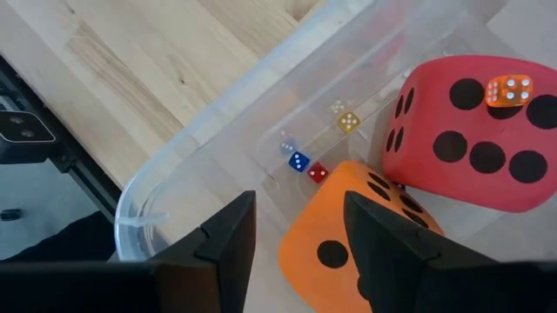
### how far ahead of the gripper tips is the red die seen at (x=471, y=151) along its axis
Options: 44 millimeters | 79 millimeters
44 millimeters

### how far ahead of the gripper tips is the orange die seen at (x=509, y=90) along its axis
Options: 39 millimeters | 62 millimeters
39 millimeters

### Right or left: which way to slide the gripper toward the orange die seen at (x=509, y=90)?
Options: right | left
right

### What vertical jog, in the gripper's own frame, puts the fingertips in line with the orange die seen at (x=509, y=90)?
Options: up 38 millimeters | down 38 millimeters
up 38 millimeters

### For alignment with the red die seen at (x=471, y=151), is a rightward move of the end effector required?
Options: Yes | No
Yes

